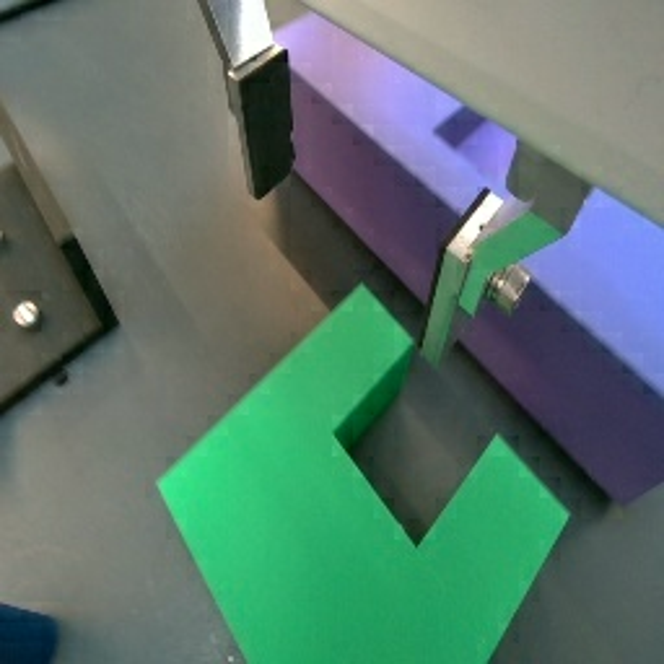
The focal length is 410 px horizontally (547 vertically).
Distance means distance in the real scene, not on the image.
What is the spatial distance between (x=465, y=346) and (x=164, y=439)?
0.480 feet

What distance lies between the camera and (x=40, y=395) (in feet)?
0.613

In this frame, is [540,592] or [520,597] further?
[540,592]

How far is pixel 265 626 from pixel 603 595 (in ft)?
0.427

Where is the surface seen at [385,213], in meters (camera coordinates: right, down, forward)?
(0.030, -0.044, 0.201)

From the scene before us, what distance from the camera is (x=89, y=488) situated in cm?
16.9

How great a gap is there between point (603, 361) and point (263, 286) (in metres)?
0.153

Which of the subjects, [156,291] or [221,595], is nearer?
[221,595]

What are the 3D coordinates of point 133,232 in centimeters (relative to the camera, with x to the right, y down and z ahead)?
(-11.0, -4.3, 23.1)

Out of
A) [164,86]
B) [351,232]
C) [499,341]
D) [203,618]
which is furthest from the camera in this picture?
[164,86]

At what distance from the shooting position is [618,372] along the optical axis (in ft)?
0.453

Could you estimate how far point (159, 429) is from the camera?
0.593 feet

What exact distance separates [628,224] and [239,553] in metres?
0.179

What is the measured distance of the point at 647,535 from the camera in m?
0.165

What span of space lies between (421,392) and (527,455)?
50 millimetres

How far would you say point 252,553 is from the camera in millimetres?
131

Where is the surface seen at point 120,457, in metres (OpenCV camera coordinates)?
(-0.089, 0.041, 0.175)

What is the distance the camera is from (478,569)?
131 millimetres

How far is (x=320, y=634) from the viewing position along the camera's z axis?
122mm

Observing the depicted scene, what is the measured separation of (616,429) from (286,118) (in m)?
0.154

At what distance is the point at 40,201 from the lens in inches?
6.76

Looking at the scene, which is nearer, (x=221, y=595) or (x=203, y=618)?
(x=221, y=595)

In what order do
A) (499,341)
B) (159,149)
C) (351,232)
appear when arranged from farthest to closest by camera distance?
(159,149)
(351,232)
(499,341)
